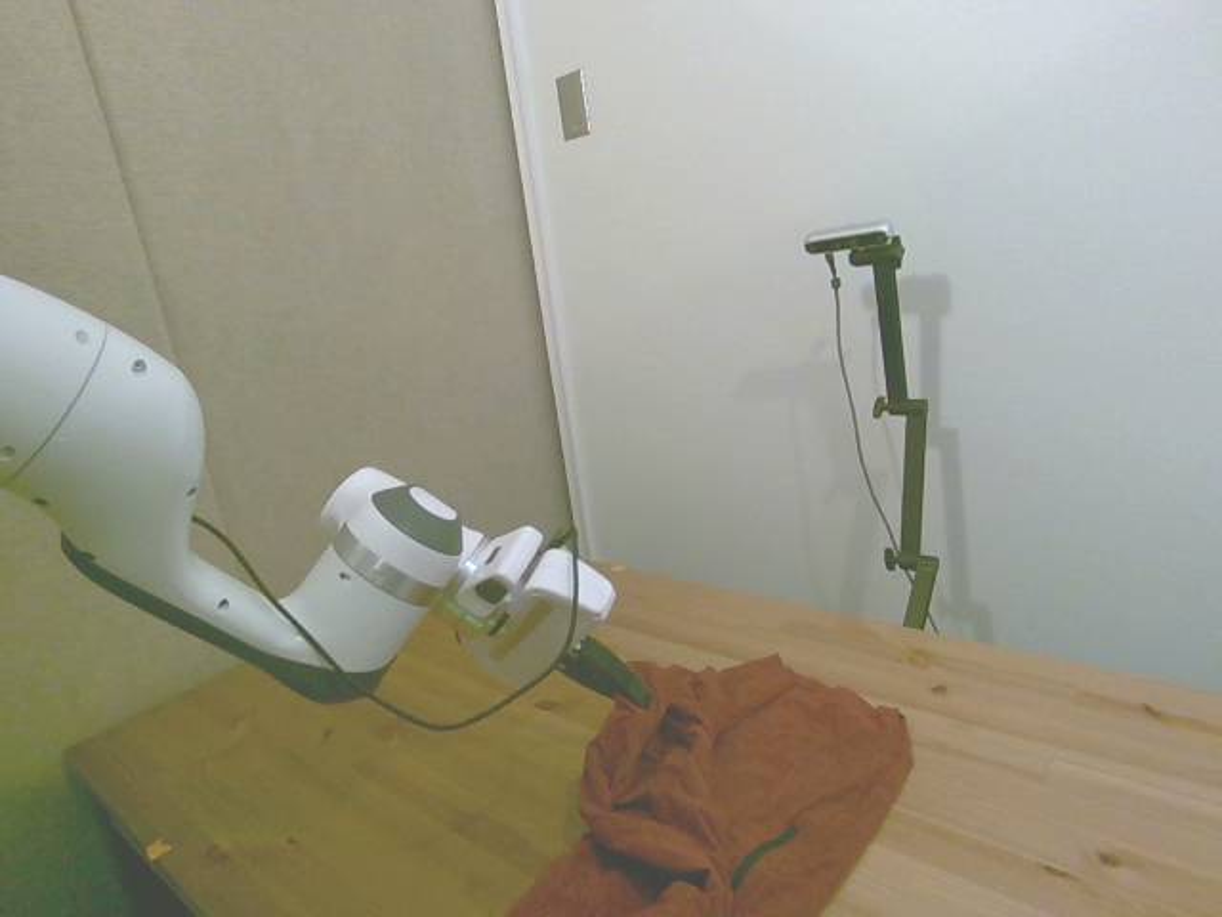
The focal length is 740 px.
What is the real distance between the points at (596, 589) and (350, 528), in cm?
20.9
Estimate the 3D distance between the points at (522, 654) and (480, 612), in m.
0.084
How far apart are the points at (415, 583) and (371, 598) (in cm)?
3.4
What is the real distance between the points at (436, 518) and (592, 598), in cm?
15.0
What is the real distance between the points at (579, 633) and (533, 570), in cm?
7.2
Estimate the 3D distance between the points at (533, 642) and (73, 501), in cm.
38.8
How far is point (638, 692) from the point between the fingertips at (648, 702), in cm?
1.9
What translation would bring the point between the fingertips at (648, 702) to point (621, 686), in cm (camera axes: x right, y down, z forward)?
-2.6, -2.1, -2.0
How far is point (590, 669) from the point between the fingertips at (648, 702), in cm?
6.9
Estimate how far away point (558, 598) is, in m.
0.629
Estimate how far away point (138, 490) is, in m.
0.433
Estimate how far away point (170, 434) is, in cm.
43.6
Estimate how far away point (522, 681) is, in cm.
74.5
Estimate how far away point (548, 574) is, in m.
0.632
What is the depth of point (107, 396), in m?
0.408
